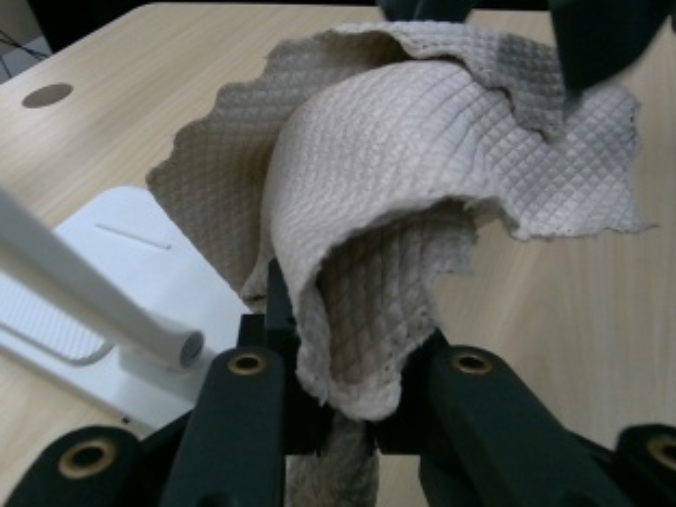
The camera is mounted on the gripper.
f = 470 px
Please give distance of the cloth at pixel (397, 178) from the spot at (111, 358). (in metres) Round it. ~0.17 metres
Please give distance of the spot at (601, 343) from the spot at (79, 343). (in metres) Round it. ~0.22 metres
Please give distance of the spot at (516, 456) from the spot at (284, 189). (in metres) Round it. ~0.06 metres
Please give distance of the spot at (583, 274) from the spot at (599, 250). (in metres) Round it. ~0.02 metres
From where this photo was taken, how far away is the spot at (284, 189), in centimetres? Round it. ~9 centimetres
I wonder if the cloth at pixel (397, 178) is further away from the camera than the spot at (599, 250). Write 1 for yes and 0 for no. 0
